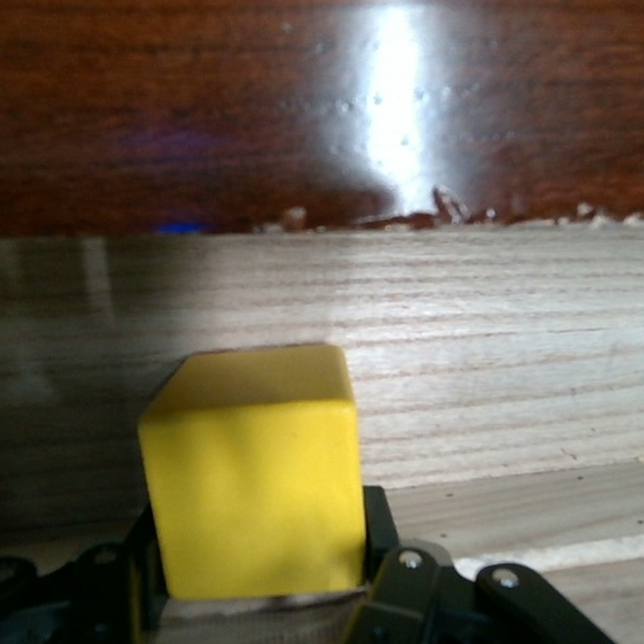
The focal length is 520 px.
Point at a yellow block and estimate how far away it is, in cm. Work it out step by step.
Position in the image: (251, 462)
Opposite edges: (147, 482), (358, 465)
Apparent size = sqrt((358 - 147)^2 + (482 - 465)^2) = 212 px
Physical size ≈ 4.8 cm
Distance = focal length * physical size / apparent size = 520 * 4.8 / 212 = 11.8 cm
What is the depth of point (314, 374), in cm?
13.5
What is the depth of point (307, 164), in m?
0.072
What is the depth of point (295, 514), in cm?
12.0
